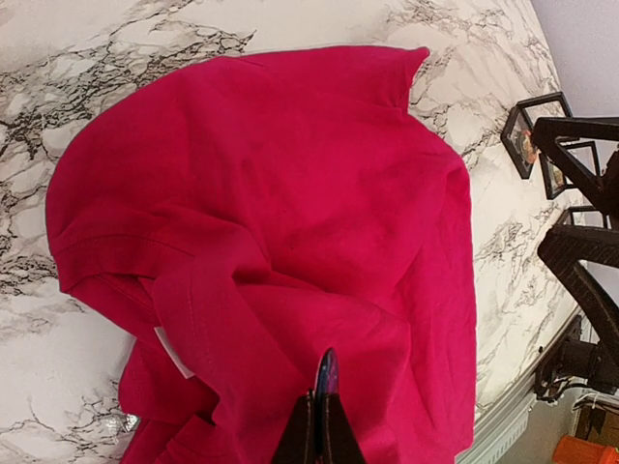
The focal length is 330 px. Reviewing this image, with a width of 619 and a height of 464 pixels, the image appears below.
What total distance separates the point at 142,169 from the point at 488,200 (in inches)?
12.57

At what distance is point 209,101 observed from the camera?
16.0 centimetres

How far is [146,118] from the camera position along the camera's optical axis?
5.97 inches

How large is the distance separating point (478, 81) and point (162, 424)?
42.9 cm

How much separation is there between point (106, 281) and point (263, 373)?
10.8cm

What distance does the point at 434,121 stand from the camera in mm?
274

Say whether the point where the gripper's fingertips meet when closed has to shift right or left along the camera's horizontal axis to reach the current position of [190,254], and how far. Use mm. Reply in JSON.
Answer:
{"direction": "left", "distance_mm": 65}

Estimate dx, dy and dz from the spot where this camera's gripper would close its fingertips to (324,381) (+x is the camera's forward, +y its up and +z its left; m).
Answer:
(0.004, 0.008, -0.002)

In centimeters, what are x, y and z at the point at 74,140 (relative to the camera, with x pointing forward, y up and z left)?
(13.6, 5.2, 12.8)

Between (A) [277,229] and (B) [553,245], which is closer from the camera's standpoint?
(B) [553,245]

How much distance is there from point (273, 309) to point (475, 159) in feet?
0.90

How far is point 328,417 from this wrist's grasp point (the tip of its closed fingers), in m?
0.02

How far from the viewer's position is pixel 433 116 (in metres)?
0.27

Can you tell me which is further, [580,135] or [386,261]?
[386,261]

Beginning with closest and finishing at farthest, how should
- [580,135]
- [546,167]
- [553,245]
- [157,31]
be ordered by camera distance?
[553,245] < [580,135] < [157,31] < [546,167]

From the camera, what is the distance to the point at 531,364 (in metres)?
0.39

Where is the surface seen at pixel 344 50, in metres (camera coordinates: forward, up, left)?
(0.215, 0.140, -0.022)

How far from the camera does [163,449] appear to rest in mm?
158

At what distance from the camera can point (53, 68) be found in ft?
0.45

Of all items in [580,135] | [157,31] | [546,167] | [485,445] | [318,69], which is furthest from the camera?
[546,167]

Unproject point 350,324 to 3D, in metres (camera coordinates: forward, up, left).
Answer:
(0.151, -0.040, -0.017)

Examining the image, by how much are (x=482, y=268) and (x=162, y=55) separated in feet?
1.11

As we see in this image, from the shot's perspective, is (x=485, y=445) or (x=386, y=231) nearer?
(x=386, y=231)

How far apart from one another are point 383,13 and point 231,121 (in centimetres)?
20.1

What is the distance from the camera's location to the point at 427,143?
24.7cm

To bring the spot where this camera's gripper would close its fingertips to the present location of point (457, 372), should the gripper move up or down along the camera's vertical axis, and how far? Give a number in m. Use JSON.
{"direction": "down", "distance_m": 0.081}

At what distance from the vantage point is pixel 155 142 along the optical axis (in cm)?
15.5
